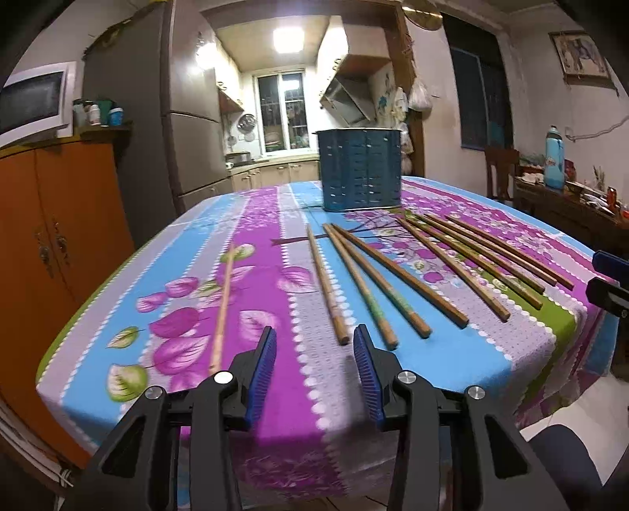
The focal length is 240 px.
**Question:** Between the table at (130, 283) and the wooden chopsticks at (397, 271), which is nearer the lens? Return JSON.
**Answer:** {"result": "wooden chopsticks"}

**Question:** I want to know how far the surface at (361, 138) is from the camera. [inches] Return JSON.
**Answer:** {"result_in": 13.6}

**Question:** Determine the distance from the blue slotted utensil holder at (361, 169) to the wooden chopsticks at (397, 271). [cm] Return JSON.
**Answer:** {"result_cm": 23.4}

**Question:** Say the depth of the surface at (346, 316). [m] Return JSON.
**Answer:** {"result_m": 0.165}

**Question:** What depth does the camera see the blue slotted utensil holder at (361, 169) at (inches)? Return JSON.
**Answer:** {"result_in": 14.6}

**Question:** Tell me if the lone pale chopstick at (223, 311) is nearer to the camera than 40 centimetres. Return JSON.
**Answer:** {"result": true}

